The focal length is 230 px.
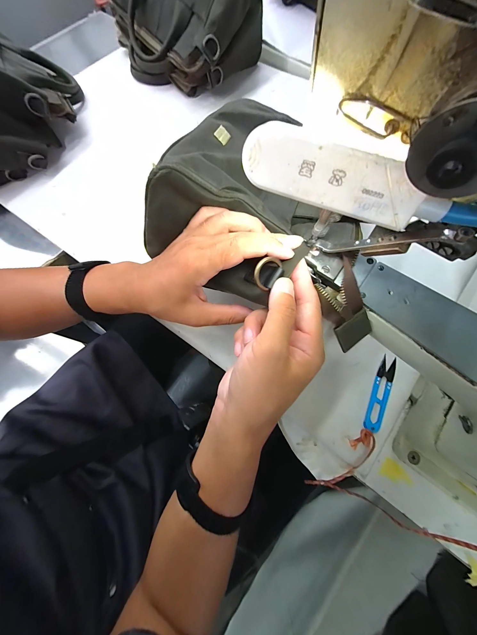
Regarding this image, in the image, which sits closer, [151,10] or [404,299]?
[404,299]

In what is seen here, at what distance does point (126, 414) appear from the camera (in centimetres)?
42.2

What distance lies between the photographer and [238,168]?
0.777 ft

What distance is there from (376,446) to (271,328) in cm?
24.1

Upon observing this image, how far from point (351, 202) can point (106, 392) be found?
467 mm

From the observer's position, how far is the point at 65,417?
406 mm

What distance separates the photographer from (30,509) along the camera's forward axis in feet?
0.94

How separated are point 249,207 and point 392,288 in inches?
5.87

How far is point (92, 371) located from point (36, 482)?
172 mm

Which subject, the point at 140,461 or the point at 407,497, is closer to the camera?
the point at 407,497

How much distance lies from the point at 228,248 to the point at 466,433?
0.971 feet

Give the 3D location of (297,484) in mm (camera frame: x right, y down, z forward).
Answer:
(92, 262, 366)

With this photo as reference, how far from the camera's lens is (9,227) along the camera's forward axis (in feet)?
1.33

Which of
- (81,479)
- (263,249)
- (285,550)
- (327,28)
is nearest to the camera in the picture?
(327,28)

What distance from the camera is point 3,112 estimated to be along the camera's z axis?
36.4 cm

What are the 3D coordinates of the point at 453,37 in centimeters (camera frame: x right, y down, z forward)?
(5.8, -7.5, 6.3)

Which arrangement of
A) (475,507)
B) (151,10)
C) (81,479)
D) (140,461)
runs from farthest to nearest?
(151,10) > (140,461) > (81,479) > (475,507)

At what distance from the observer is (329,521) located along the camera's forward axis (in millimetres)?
543

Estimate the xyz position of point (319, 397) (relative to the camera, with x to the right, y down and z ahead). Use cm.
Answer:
(10.6, 10.5, 30.6)

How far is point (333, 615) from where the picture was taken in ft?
1.46

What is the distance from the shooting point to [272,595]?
555 millimetres

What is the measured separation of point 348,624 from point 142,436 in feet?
1.68

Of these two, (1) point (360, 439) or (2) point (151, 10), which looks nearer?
(1) point (360, 439)
